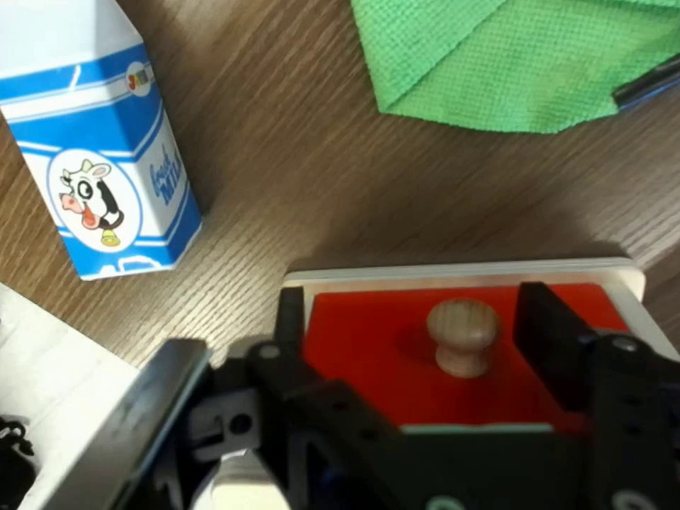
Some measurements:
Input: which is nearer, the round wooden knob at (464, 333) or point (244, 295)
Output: the round wooden knob at (464, 333)
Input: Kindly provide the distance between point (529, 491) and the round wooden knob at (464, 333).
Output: 3.2 in
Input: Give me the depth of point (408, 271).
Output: 8.5 in
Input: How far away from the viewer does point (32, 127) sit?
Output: 6.6 in
